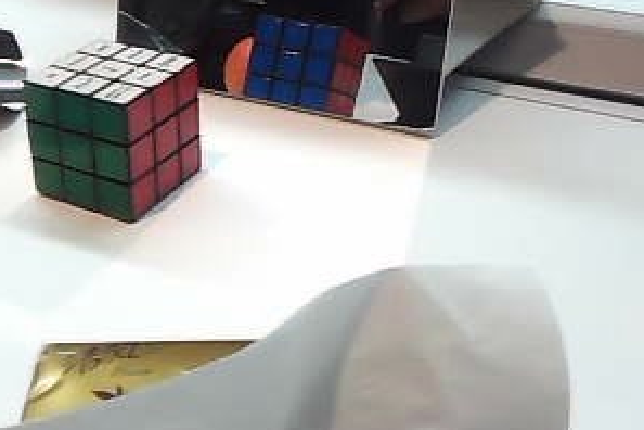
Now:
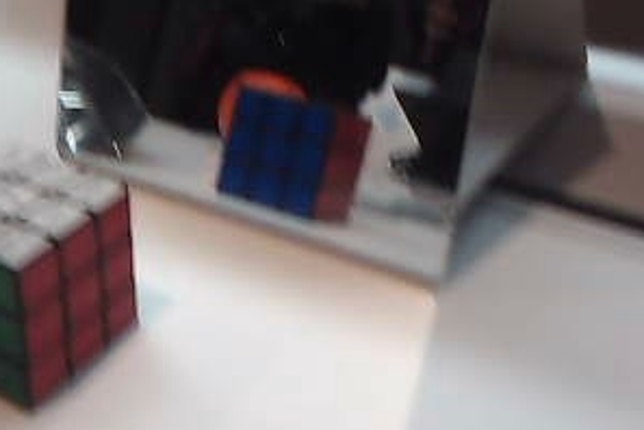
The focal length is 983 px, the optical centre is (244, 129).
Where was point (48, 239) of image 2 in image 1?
[145, 88]
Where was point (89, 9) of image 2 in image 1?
out of view
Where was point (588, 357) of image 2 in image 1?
[548, 172]
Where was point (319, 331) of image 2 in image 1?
[342, 167]
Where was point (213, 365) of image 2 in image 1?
[264, 190]
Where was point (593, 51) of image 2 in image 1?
out of view
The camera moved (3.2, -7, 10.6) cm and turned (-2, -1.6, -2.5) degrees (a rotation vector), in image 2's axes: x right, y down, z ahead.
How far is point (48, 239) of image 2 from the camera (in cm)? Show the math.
Match in image 1: (145, 88)
Lens distortion: small
With the camera's turn undone = (145, 88) rotated by (2, 1.6, 2.5) degrees = (175, 50)
Shift in y = 50 - 239 = -189 px
Pixels from centre = 50 - 129 = -79 px
Depth = (focal length * move down - pixels from centre * move ahead) / shift = (983 * (-7) - (-79) * 10.6) / (-189) = (-6881 - (-837.4)) / (-189) = -6043.6 / (-189) = 32.0 cm
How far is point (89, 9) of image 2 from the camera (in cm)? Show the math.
Match in image 1: out of view, so can't triangulate
Depth ≈ 45.0 cm
